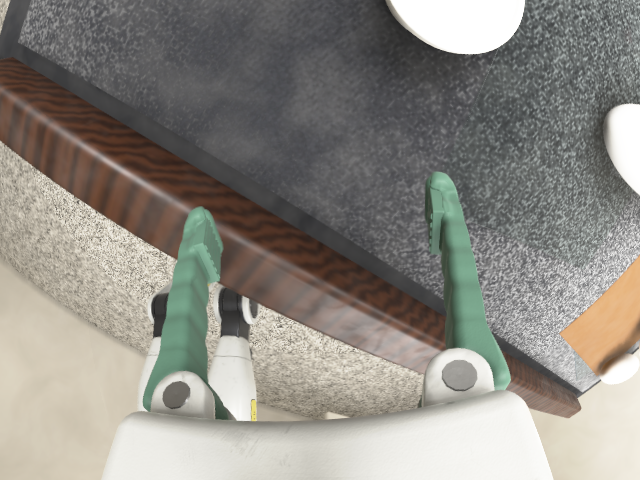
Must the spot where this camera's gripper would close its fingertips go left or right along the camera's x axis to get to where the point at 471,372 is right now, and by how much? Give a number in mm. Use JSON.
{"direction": "right", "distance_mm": 38}

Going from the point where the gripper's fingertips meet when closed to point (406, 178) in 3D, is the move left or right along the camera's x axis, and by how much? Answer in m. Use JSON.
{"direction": "right", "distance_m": 0.078}

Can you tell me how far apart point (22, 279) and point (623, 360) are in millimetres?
3000

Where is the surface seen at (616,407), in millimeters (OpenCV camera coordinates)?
(2073, 1171, 1134)

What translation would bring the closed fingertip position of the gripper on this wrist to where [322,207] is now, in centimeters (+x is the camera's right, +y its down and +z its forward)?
(0.3, -1.3, 9.8)

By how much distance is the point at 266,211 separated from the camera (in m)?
0.276

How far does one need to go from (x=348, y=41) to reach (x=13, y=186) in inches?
74.22

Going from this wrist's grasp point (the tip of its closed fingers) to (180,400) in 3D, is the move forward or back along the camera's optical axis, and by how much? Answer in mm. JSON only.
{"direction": "back", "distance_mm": 107}

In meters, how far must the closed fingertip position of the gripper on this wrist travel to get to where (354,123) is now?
0.099

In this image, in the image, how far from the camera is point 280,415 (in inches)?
80.36

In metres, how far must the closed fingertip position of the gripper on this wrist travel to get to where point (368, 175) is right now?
0.099

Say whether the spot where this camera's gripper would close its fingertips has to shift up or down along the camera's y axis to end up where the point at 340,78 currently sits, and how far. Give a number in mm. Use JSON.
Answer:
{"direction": "up", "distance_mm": 108}

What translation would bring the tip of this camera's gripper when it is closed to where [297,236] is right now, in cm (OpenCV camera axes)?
(-2.0, 1.4, 10.2)

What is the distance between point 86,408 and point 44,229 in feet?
3.461

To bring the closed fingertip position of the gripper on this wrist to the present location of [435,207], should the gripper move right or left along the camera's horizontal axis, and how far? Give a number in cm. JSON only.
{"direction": "right", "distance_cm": 5.5}

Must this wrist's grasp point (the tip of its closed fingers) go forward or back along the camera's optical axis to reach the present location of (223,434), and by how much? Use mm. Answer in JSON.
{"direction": "back", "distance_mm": 124}

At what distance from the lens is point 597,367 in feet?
1.709

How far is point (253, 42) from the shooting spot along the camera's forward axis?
19.3cm

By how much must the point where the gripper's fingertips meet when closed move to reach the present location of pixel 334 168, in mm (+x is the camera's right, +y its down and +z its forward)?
(13, -44, 77)

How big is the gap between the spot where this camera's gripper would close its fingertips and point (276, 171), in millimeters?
96
